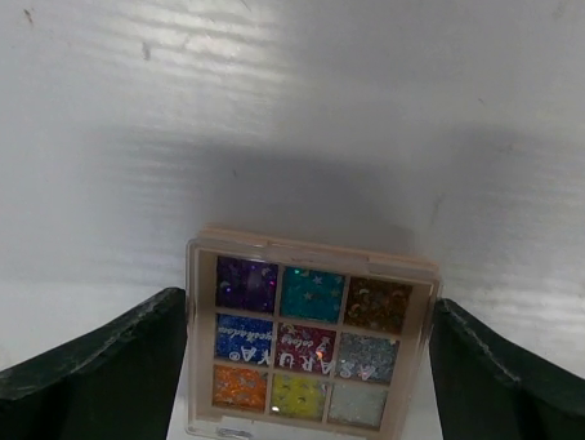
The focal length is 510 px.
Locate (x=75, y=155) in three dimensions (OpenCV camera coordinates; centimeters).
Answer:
(-6.1, -1.8, 14.8)

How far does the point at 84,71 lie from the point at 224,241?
58 millimetres

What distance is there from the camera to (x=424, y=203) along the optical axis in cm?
14.7

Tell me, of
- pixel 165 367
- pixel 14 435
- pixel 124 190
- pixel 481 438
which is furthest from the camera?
pixel 124 190

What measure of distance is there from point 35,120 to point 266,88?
6.4 cm

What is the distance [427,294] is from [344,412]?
0.047 meters

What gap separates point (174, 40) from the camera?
0.137 meters

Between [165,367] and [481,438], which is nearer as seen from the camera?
[481,438]

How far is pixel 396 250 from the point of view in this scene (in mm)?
152

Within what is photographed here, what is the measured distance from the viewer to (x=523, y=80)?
0.134 meters

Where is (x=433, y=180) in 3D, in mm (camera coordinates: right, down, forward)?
(41, -11, 144)

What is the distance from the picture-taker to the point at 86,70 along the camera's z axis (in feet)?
0.460

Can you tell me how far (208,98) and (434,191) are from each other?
69mm

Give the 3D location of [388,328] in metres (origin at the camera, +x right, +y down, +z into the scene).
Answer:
(0.028, 0.031, 0.142)

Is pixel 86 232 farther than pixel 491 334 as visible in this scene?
Yes

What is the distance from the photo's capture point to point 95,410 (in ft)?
0.301

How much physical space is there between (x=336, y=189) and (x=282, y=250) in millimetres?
24

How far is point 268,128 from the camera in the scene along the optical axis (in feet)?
0.467

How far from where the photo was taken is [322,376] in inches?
5.87

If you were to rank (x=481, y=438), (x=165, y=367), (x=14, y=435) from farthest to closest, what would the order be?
(x=165, y=367) → (x=481, y=438) → (x=14, y=435)

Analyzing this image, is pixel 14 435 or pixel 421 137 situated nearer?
pixel 14 435

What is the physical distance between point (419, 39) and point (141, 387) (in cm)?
10.9

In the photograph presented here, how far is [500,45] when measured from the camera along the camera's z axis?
13.2 centimetres
